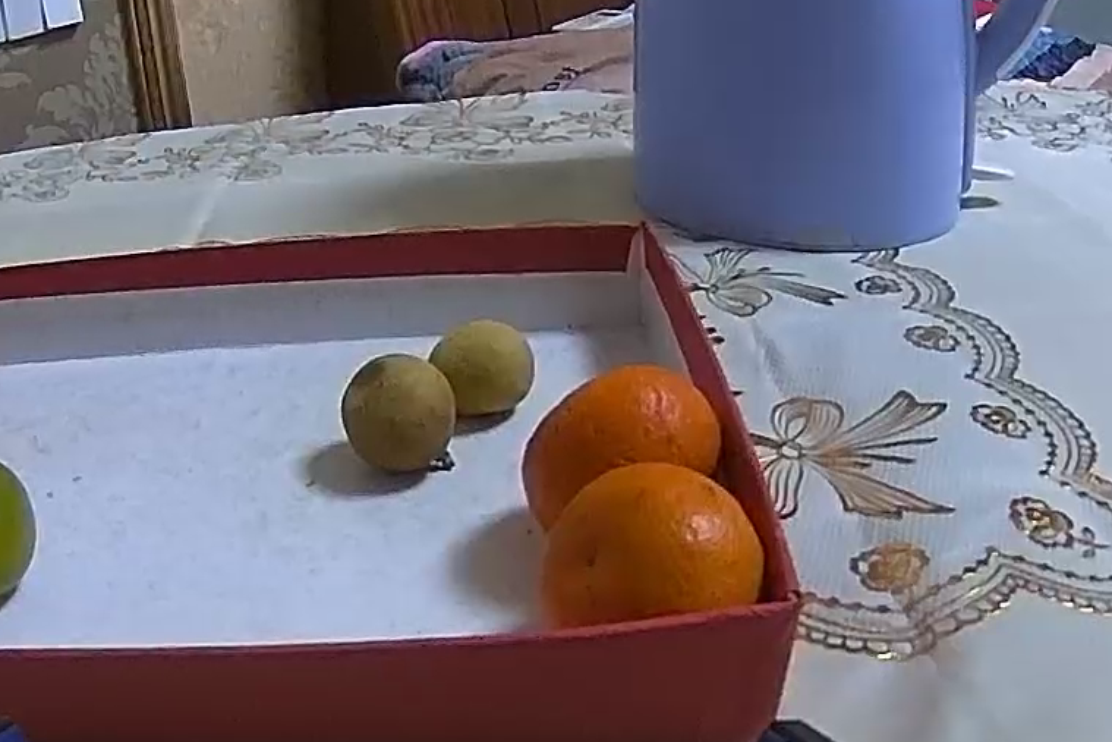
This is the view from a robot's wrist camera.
Turn this photo 90° to the right: does the blue kettle end up above or below the small tan round fruit seen at column 402, row 402?
Answer:
below
Would turning the camera left swing it toward or away from the blue kettle?
Answer:
away from
Would a sticker reading 'bigger of the pair' be misplaced if it went on the blue kettle rather than the small tan round fruit seen at column 402, row 402?
Answer:
no
